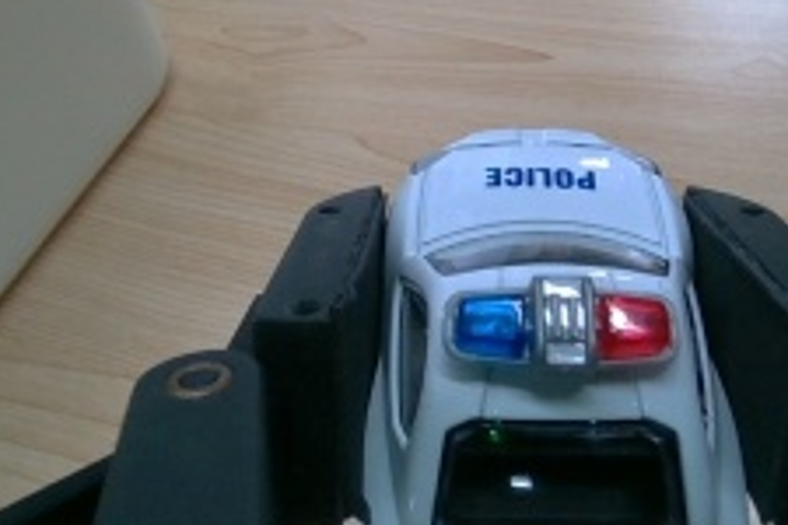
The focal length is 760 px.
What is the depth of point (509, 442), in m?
0.075
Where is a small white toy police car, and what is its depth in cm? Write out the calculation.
Location: (555, 484)
Opposite edges: (379, 378), (716, 378)
Size in pixels = 716 - 379 = 337 px
Actual size: about 3.6 cm
Distance = focal length * actual size / size in pixels = 760 * 3.6 / 337 = 8.1 cm
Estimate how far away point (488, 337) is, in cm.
7.7
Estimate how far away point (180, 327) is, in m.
0.221
